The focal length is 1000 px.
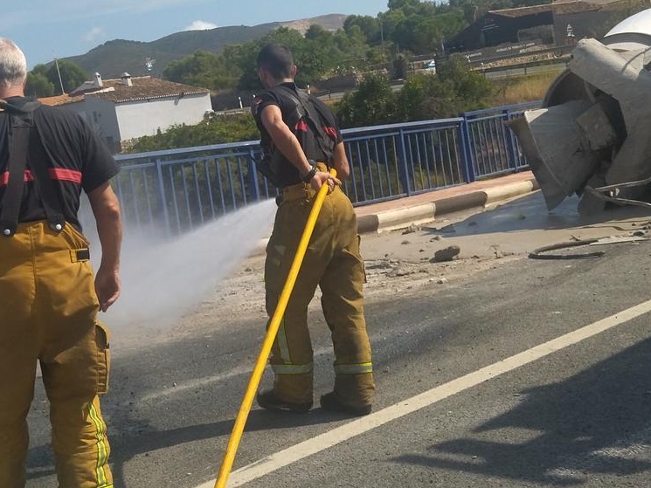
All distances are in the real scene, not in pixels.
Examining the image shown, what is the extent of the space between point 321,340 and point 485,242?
3957 millimetres

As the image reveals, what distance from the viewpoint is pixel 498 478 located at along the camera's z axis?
3816 millimetres

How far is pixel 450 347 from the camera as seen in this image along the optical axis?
5988 millimetres

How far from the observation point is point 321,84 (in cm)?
5763

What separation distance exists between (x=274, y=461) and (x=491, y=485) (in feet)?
3.24

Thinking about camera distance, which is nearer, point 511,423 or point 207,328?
point 511,423

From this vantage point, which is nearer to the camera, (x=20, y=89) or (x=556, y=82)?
(x=20, y=89)

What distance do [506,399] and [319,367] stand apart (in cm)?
141

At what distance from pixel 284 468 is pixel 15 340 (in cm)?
139

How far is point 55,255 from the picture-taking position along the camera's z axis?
333cm

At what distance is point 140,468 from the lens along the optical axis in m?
4.36

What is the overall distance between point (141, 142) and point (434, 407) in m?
32.0

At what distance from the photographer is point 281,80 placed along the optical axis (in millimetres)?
4929

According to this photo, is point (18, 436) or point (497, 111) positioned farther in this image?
point (497, 111)

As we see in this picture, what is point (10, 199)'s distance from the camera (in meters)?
3.26

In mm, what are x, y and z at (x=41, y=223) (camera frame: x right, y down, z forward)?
(-944, -67, 3319)

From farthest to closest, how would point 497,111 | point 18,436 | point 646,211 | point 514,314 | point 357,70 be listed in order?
point 357,70 → point 497,111 → point 646,211 → point 514,314 → point 18,436

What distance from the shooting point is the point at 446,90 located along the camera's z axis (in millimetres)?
32201

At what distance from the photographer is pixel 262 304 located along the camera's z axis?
321 inches

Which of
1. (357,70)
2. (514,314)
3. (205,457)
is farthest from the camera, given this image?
(357,70)

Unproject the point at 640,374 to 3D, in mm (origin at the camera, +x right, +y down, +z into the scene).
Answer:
(1573, 651, 4967)

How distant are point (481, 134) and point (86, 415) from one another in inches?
545

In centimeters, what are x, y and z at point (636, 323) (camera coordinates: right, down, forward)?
(187, 48, 599)
